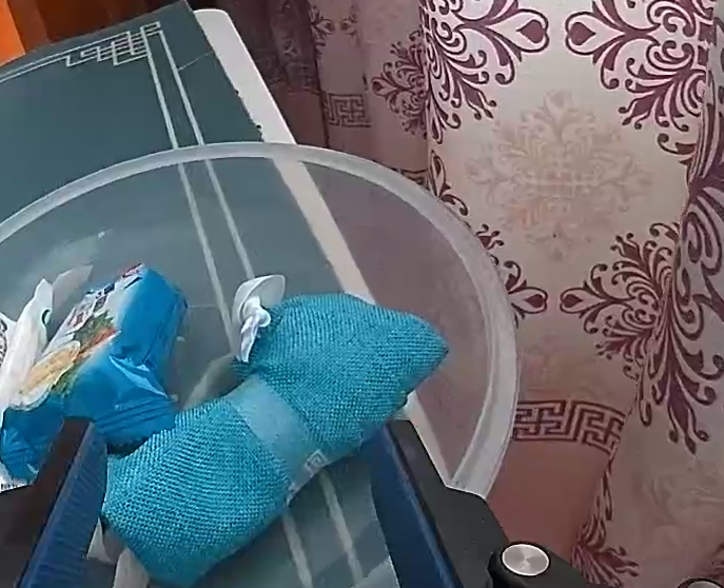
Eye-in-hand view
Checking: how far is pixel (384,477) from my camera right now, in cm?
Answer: Pixel (384,477) has a depth from the camera of 11.0 centimeters.
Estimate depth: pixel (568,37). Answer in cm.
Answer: The depth of pixel (568,37) is 26.1 centimeters.
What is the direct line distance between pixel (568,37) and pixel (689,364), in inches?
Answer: A string stretched from pixel (568,37) to pixel (689,364) would measure 6.6 inches.
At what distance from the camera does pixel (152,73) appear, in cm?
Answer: Along the camera's viewing axis, pixel (152,73) is 42.6 centimeters out.
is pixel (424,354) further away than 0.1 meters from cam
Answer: yes
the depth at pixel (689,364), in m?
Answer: From where the picture was taken, pixel (689,364) is about 0.151 meters away.
